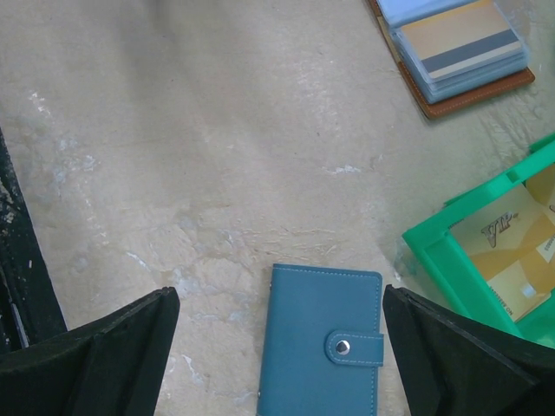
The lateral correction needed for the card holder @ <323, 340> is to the right.
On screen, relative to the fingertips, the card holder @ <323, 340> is lower.
